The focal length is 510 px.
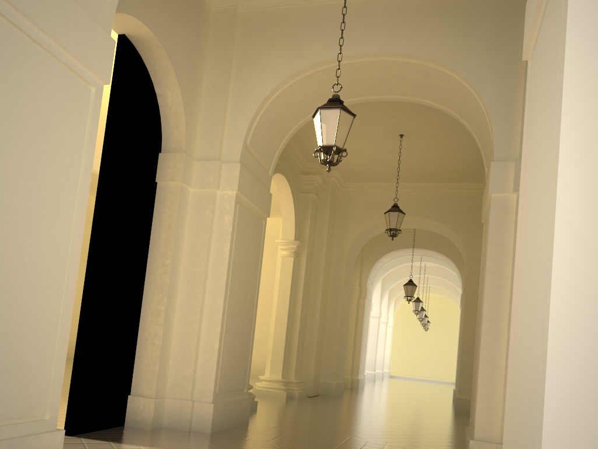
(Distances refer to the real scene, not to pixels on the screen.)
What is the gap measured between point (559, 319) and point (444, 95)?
6.63 m

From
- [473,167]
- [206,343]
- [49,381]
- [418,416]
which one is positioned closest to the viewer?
[49,381]

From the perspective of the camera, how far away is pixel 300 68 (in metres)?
8.06

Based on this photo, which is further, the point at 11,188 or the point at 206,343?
the point at 206,343

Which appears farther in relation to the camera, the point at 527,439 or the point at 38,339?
the point at 38,339

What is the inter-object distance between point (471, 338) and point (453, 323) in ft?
87.9

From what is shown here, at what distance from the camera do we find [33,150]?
412 cm

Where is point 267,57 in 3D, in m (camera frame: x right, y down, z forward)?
(-0.48, -2.49, 8.27)

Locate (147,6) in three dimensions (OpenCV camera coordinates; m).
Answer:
(-1.90, -2.68, 6.90)

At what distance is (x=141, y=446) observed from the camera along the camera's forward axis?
18.8ft

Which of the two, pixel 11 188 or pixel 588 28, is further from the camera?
pixel 11 188

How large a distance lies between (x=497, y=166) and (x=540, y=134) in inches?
161

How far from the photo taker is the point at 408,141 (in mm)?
12950

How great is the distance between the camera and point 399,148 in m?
12.6

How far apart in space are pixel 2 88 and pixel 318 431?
6592 millimetres

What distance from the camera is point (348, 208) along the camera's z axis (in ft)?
53.4

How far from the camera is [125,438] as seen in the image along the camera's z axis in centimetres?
609

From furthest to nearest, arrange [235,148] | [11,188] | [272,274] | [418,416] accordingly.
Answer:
[272,274] > [418,416] > [235,148] > [11,188]

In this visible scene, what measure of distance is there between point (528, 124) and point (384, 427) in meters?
7.41

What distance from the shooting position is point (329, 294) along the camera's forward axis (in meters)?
15.7

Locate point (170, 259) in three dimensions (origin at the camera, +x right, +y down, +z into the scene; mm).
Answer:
(-1849, 500, 7408)

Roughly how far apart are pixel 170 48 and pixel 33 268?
14.3ft

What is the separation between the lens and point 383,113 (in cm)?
1167
